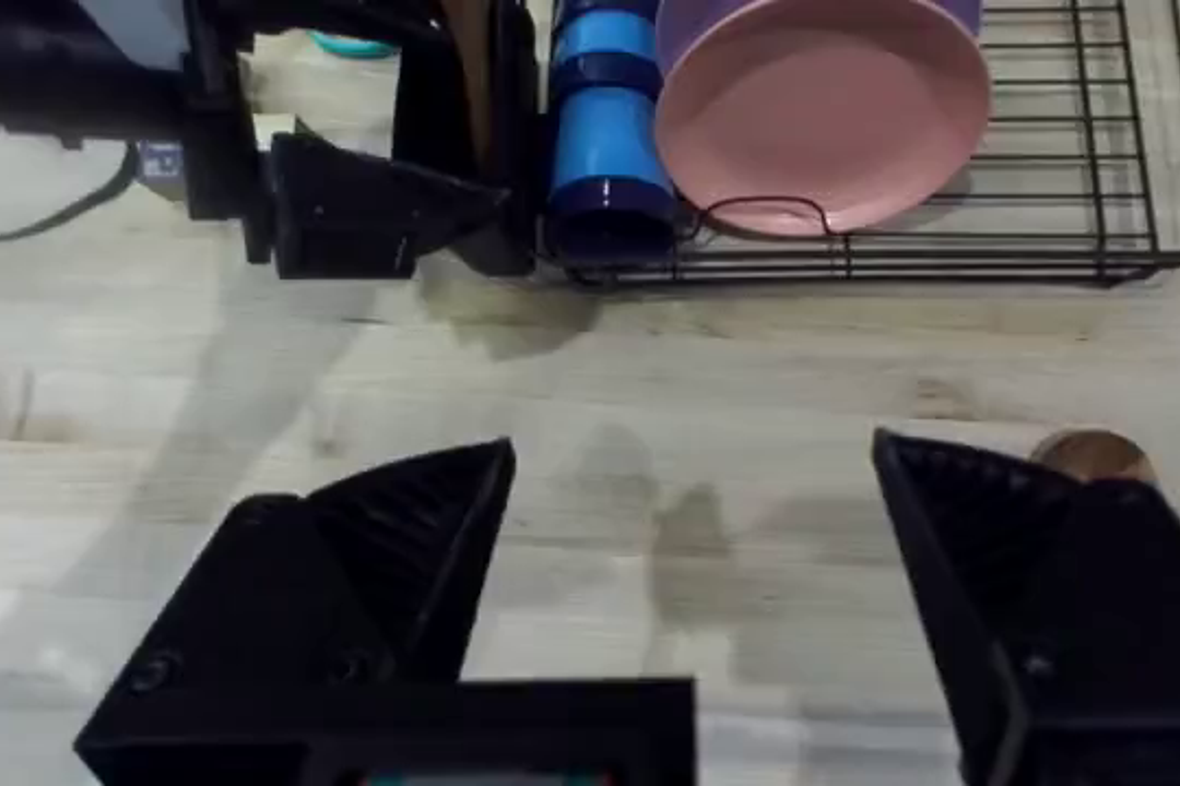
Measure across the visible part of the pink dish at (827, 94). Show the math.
True size ≈ 17.4 cm
Edges: (656, 117), (986, 117)
Size in the image = 986 − 656 = 330 px
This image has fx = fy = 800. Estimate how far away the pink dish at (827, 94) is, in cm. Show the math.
Depth = focal length × true size ÷ size in the image = 800 × 17.4 ÷ 330 = 42.2 cm
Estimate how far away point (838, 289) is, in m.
0.514
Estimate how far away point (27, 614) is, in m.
0.483
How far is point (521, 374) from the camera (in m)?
0.508
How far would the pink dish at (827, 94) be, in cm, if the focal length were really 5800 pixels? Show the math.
Depth = focal length × true size ÷ size in the image = 5800 × 17.4 ÷ 330 = 305.8 cm
